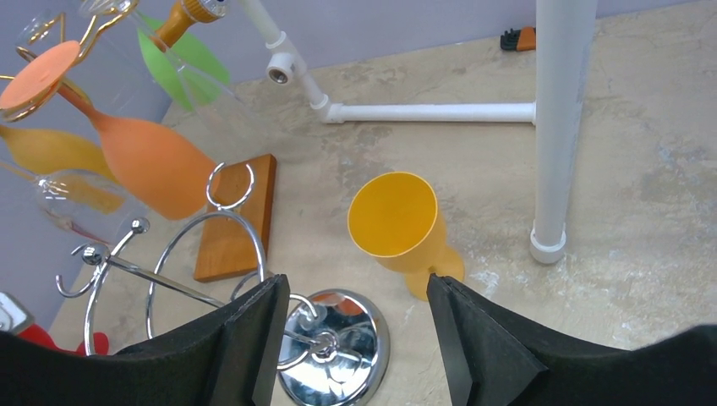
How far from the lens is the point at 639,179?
16.41 inches

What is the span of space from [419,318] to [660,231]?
0.276 m

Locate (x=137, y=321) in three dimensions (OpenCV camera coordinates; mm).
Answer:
(-371, 187, 591)

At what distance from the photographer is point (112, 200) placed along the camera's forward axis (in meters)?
0.400

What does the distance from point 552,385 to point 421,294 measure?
1.301 feet

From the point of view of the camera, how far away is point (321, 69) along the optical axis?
0.735 metres

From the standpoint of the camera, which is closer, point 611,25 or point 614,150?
point 614,150

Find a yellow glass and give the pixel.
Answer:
(397, 220)

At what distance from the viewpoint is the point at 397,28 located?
63.3cm

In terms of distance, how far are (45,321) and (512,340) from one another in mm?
885

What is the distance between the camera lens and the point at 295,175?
61.9cm

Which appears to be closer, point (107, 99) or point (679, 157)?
point (679, 157)

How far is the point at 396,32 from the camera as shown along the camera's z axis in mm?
643

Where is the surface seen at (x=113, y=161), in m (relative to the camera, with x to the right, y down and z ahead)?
(-0.234, -0.043, 0.338)

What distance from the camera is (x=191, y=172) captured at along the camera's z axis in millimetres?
372

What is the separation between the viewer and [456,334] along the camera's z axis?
105 mm

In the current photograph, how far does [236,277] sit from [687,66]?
678mm

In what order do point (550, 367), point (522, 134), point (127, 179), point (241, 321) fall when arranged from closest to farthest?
point (550, 367)
point (241, 321)
point (127, 179)
point (522, 134)
